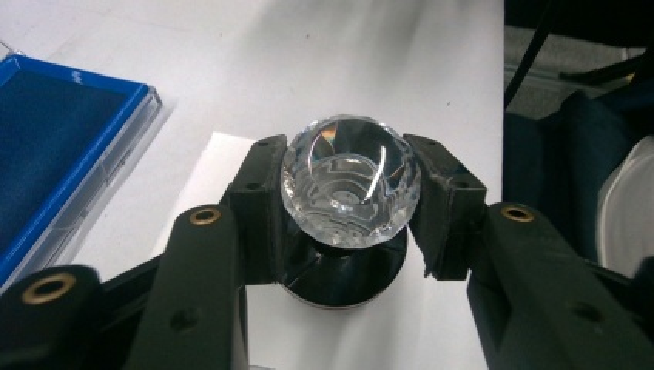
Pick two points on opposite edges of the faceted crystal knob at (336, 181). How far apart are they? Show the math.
Actual size ≈ 3.2 cm
Edges: (283, 181), (418, 181)
Apparent size = 418 - 283 = 135 px
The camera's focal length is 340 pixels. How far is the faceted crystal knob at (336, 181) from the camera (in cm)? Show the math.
Distance from the camera = focal length * actual size / apparent size = 340 * 3.2 / 135 = 8.1 cm
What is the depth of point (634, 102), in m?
0.261
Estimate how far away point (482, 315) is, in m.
0.072
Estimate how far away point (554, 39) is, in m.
1.247
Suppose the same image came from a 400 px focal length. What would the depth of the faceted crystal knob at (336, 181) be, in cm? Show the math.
Distance from the camera = focal length * actual size / apparent size = 400 * 3.2 / 135 = 9.5 cm
